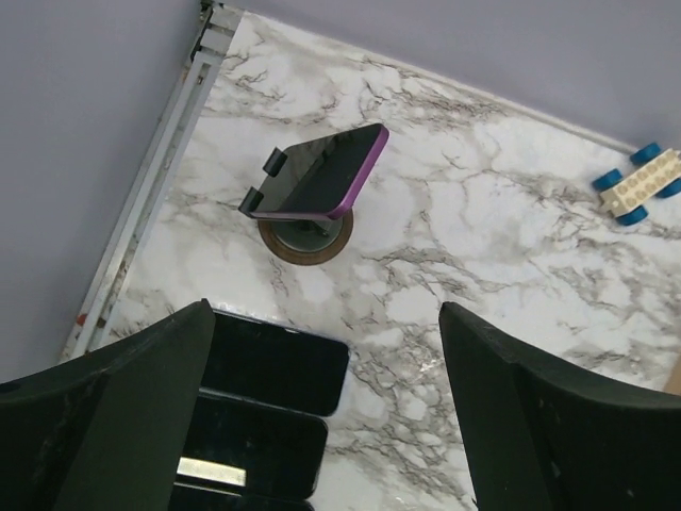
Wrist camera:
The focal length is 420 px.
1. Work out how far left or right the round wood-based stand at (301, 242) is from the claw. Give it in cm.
Estimate: 3.3 centimetres to the left.
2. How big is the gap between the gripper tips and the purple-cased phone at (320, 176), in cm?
16.6 centimetres, roughly.
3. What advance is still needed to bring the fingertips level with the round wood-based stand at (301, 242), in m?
0.189 metres.
